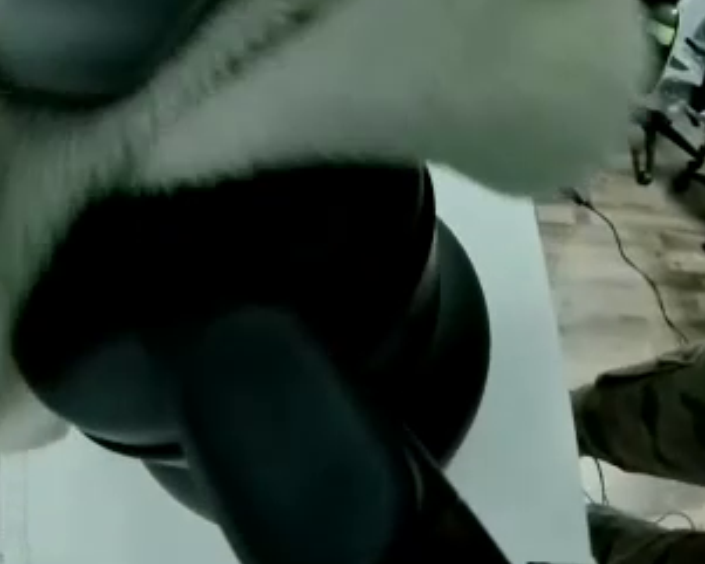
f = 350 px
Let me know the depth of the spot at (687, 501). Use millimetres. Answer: Depth: 614 millimetres.
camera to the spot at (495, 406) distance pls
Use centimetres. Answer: Roughly 23.5 centimetres.
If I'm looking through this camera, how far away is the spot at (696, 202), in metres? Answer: Looks like 1.196 metres.
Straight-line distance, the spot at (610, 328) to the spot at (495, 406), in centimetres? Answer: roughly 102.3 centimetres
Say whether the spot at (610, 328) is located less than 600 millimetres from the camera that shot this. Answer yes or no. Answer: No.
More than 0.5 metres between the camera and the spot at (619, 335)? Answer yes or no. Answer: Yes.
